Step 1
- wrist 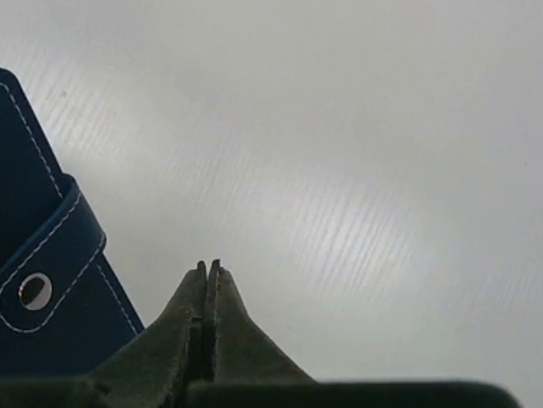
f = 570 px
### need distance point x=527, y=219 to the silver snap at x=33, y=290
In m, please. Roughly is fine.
0.37 m

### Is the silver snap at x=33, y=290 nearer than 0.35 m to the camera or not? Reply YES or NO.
YES

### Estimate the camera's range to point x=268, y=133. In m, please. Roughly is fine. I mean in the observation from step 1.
0.39 m

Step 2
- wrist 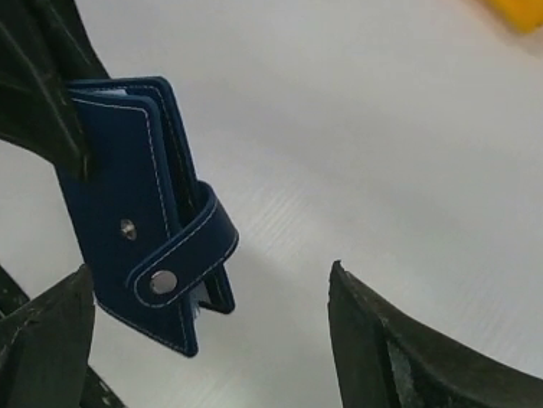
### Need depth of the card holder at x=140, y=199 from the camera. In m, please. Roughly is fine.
0.20 m

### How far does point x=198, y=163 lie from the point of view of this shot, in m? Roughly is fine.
0.52 m

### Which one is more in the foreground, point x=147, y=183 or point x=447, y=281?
point x=147, y=183

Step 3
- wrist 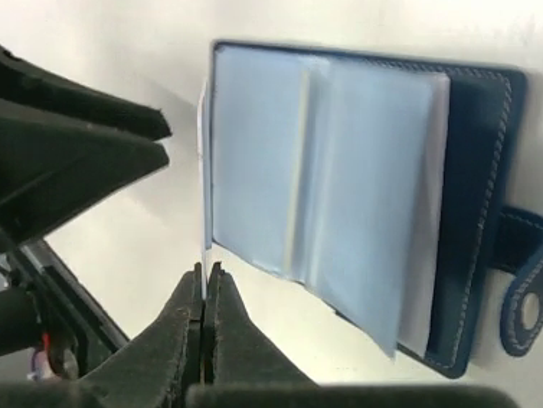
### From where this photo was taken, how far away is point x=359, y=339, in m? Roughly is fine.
0.24 m

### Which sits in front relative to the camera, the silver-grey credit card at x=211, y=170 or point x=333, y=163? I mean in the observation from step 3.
point x=333, y=163

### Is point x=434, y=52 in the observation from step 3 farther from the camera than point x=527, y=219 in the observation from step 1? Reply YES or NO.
NO

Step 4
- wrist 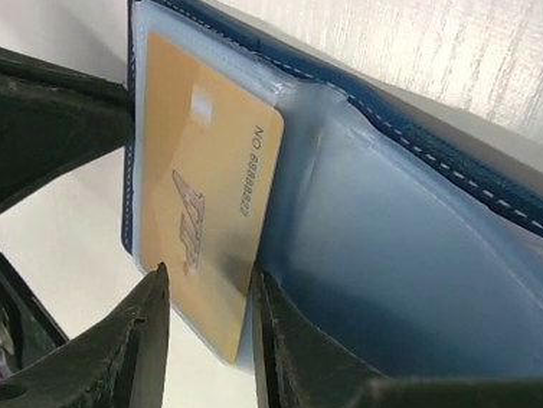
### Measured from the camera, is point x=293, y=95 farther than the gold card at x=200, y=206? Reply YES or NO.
NO

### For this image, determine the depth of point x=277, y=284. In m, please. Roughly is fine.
0.13 m

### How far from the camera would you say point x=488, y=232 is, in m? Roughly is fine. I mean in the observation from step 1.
0.41 m

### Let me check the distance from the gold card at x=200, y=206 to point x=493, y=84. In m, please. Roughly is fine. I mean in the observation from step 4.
0.08 m

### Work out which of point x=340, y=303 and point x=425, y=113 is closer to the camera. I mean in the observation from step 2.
point x=340, y=303

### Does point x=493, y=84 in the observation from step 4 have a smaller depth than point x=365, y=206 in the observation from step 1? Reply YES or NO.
YES

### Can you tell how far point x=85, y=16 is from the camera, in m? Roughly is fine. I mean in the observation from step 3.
0.39 m

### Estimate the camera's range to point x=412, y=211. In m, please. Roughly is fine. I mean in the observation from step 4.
0.11 m

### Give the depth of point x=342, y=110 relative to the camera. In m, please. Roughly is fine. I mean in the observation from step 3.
0.21 m

